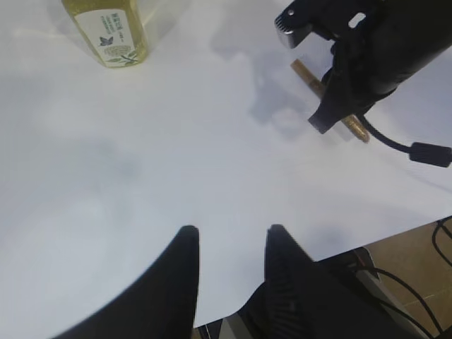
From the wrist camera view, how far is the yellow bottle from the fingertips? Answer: That's about 28.2 cm.
